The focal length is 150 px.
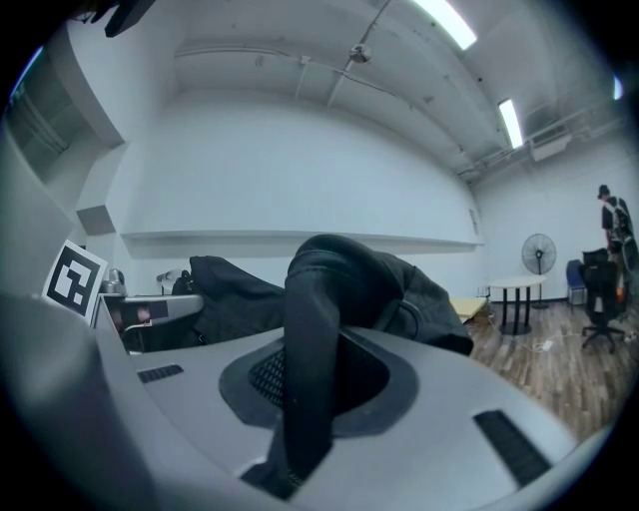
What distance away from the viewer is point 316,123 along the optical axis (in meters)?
1.160

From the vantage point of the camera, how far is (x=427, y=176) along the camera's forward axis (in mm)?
1742

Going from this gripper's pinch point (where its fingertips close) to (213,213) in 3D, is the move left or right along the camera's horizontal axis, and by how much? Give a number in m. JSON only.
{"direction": "left", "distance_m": 0.640}

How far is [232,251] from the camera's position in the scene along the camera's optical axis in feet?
2.931

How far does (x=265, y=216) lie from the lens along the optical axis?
2.884 ft

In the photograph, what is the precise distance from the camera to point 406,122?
150.6cm

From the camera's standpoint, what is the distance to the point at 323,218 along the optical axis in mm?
1023

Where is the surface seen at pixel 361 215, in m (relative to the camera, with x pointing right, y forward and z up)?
(0.316, 1.152, 0.298)

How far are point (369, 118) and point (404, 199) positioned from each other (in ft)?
3.957

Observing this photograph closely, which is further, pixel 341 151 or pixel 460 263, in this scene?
pixel 460 263

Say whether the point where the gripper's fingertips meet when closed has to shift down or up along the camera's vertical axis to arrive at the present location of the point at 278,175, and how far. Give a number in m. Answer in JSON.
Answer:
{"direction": "up", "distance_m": 0.588}

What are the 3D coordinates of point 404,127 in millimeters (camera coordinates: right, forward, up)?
(1166, 1594, 1770)

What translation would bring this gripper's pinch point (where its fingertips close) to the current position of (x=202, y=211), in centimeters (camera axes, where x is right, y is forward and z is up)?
(-70.8, 63.6, 30.1)

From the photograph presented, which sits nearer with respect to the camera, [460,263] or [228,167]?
[228,167]

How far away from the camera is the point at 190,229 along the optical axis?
705 millimetres

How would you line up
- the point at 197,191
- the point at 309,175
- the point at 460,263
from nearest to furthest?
the point at 197,191, the point at 309,175, the point at 460,263

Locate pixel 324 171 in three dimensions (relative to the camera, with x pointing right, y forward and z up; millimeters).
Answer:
(23, 1095, 639)

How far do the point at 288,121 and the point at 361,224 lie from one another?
1111 mm

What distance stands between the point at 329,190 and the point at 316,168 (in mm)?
210

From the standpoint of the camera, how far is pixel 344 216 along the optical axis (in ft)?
3.575

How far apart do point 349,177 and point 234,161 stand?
896 millimetres

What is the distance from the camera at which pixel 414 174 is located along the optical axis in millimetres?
1598

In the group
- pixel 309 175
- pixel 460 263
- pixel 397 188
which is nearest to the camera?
pixel 309 175

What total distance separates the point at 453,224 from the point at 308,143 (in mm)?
2267

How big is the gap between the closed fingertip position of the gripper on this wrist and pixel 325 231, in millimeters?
928

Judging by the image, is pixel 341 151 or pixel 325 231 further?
pixel 341 151

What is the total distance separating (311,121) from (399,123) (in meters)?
1.344
